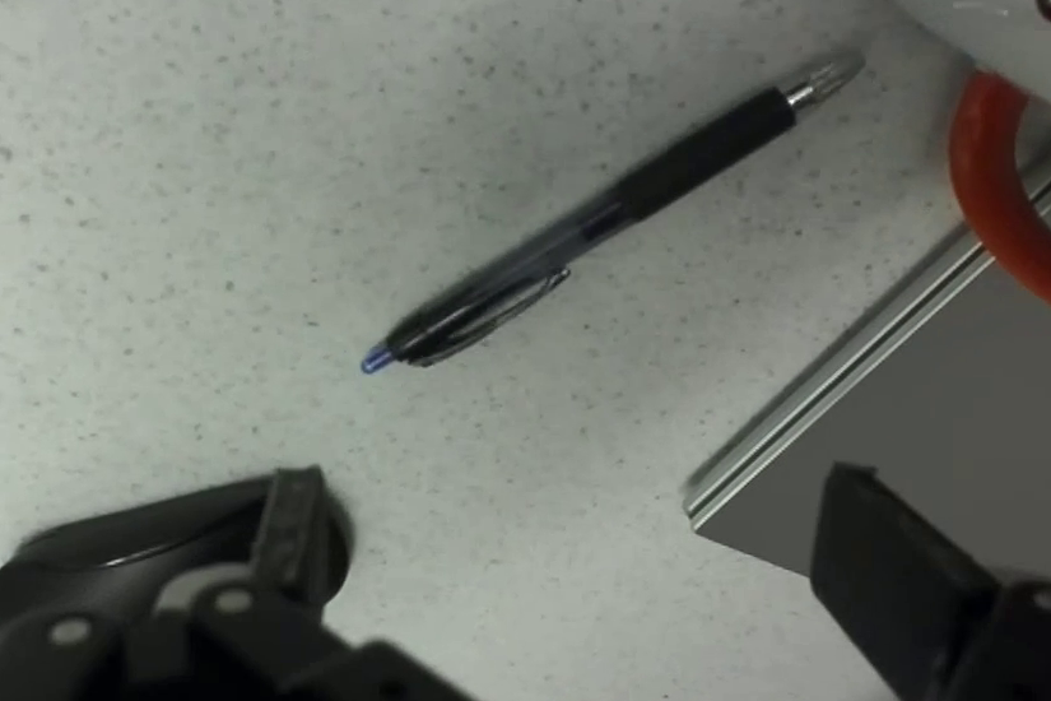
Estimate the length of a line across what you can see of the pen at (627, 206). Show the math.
Actual span ≈ 14.4 cm
Edge pixels: (372, 373), (860, 55)
Span in pixels = √((860 − 372)² + (373 − 55)²) = 582 px
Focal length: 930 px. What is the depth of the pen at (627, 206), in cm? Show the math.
Distance = focal length × actual span ÷ span in pixels = 930 × 14.4 ÷ 582 = 23.0 cm
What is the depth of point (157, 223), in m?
0.23
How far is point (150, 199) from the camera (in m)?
0.22
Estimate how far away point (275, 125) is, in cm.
21.4
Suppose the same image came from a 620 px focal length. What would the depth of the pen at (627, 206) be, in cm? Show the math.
Distance = focal length × actual span ÷ span in pixels = 620 × 14.4 ÷ 582 = 15.3 cm
